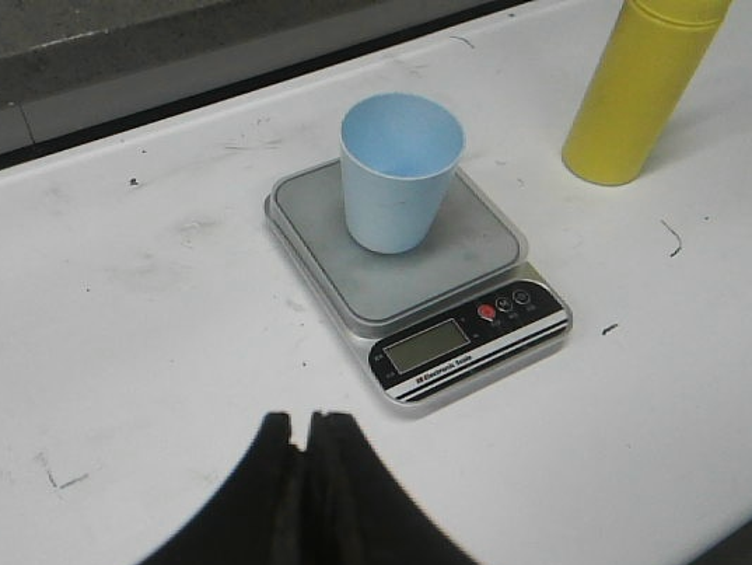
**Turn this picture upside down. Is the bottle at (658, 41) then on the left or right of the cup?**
Left.

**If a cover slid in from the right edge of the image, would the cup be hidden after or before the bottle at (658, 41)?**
After.

